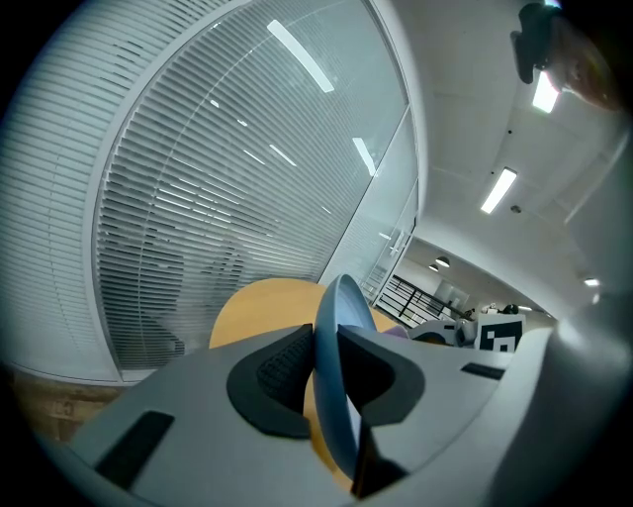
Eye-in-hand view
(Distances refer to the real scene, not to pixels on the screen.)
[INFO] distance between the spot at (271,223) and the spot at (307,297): 14.1 inches
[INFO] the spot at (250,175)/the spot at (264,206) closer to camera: The spot at (250,175)
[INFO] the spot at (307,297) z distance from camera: 25.9 inches
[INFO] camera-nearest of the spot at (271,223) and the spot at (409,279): The spot at (271,223)
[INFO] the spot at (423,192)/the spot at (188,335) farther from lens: The spot at (423,192)
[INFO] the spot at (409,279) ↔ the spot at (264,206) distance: 268.3 inches
